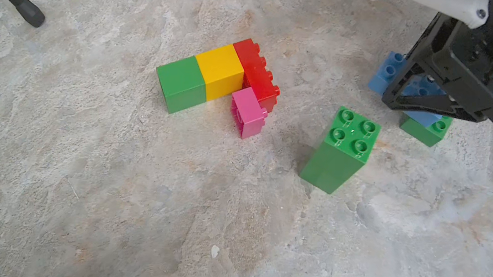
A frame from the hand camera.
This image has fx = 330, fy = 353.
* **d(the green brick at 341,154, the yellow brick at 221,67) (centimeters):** 13
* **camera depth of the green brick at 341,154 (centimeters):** 23
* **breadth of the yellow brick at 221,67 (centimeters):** 4
